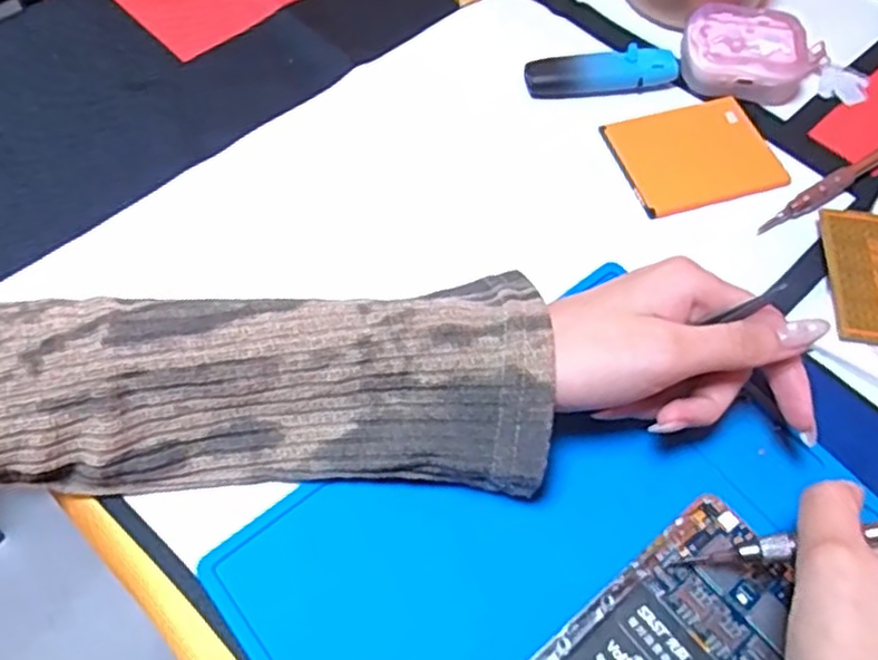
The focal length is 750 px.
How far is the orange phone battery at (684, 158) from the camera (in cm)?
39.6
